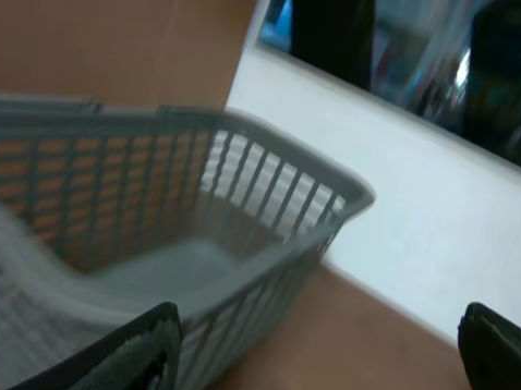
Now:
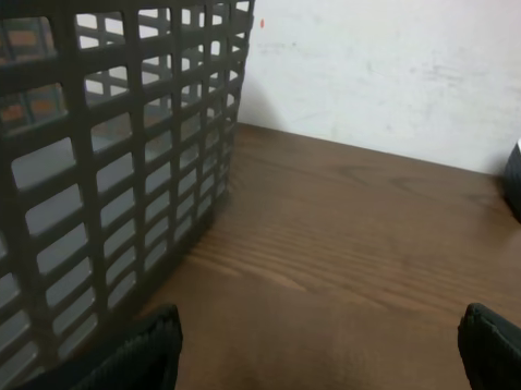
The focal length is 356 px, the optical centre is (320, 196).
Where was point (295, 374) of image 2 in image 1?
out of view
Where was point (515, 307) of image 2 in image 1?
out of view
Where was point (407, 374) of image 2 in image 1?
out of view
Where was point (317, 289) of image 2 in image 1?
out of view
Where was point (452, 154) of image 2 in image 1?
[451, 329]
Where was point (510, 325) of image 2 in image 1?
on the gripper
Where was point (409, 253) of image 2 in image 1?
out of view
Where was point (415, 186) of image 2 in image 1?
[412, 348]
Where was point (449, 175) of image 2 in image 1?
[443, 346]
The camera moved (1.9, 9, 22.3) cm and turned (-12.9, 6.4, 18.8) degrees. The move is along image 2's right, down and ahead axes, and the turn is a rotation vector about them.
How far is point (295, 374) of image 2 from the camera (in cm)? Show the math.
In image 1: out of view, so can't triangulate
Depth ≈ 25.5 cm
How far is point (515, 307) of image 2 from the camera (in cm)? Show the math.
In image 1: out of view, so can't triangulate
Depth ≈ 34.6 cm
